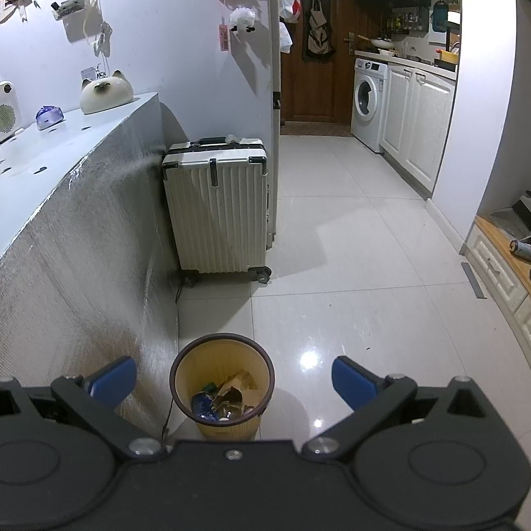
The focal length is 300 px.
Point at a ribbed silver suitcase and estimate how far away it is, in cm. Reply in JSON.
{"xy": [214, 181], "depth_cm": 94.0}
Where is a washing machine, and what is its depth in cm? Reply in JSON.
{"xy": [369, 102], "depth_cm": 213.1}
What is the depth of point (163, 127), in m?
1.013
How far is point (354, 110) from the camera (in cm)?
244.5
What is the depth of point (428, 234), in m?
1.469
